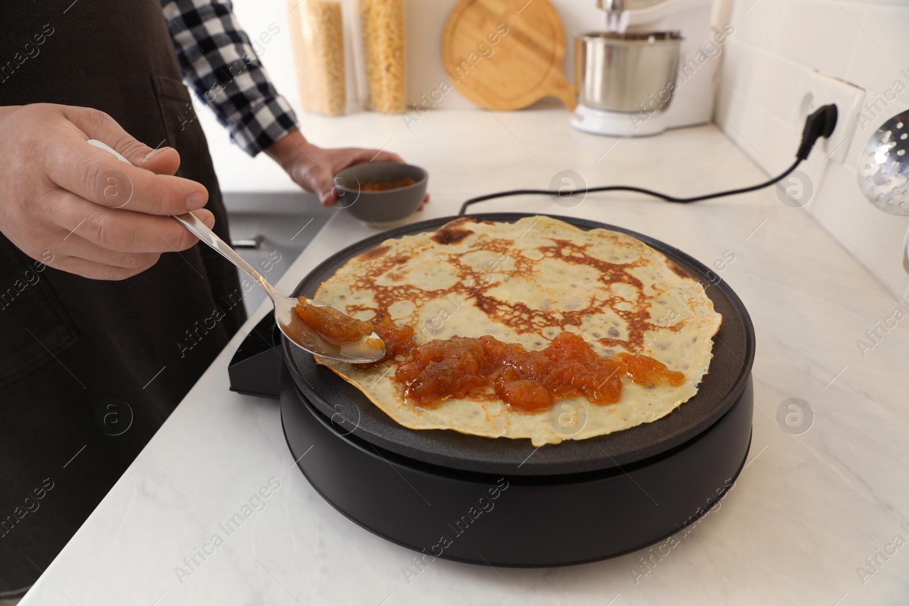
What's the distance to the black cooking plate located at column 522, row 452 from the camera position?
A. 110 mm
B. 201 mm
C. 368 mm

C. 368 mm

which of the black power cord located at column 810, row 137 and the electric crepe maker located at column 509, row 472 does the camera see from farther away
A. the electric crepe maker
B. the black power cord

B. the black power cord

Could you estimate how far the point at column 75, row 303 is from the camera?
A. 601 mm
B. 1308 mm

A. 601 mm

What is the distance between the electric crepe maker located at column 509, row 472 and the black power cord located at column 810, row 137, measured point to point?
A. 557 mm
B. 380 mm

A. 557 mm

